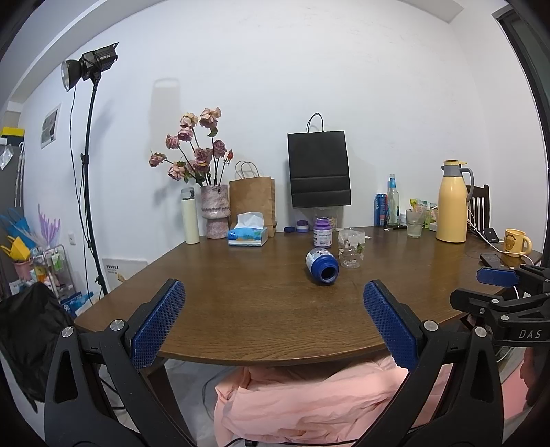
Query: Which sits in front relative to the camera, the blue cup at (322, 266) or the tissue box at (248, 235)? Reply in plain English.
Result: Closer: the blue cup
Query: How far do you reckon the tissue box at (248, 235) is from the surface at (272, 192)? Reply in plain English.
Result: The distance is about 25.1cm.
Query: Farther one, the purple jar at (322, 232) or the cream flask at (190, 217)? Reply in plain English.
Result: The cream flask is the more distant one.
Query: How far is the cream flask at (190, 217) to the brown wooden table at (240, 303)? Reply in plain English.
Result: I'd say 55.4cm.
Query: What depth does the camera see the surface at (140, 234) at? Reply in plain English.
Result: The surface at (140, 234) sits about 104.5cm away.
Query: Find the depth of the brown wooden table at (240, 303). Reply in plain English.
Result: The camera is 38.4cm from the brown wooden table at (240, 303).
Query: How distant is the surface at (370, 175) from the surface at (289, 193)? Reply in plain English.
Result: 42.4cm
